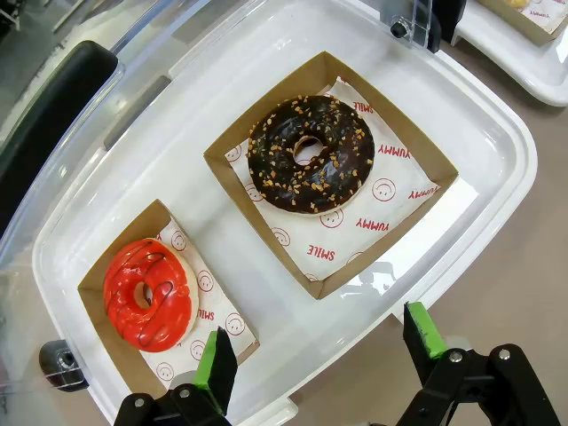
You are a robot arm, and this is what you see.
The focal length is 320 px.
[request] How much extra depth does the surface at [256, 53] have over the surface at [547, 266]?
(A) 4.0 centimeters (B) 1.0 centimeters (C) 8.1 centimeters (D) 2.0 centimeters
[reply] C
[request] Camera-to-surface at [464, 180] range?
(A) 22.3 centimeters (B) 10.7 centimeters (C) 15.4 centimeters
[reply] A
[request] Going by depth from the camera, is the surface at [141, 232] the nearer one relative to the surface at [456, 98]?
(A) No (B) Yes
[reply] A
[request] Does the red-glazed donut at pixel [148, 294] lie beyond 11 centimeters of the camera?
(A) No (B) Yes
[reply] B
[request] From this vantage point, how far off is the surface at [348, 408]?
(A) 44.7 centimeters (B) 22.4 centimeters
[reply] B
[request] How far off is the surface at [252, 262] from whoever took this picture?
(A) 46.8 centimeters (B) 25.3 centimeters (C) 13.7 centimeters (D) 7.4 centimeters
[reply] B
